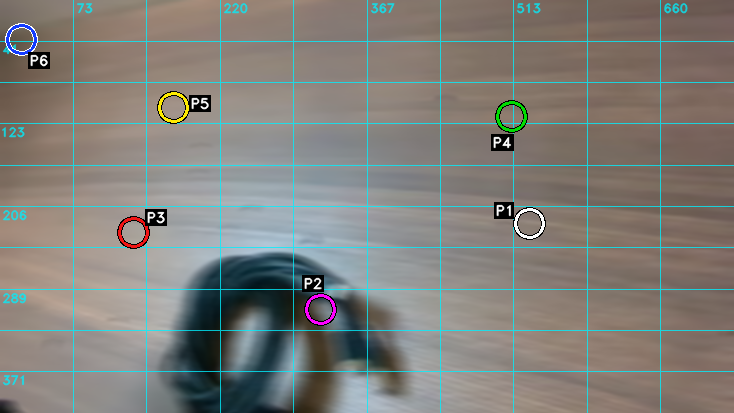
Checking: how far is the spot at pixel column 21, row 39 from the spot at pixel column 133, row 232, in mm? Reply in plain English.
Around 531 mm, point to point.
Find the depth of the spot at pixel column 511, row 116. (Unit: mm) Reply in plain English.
402 mm, roughly.
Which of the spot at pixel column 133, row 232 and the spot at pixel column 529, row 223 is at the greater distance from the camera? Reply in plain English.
I think the spot at pixel column 133, row 232.
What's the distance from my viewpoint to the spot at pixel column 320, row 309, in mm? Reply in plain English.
Maybe 396 mm.
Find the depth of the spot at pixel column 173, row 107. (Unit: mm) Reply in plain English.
I'd say 584 mm.
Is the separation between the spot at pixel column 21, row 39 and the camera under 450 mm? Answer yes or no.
no
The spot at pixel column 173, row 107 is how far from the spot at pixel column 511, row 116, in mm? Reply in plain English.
Around 343 mm, point to point.
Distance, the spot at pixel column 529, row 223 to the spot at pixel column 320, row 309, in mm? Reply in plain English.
I'd say 143 mm.
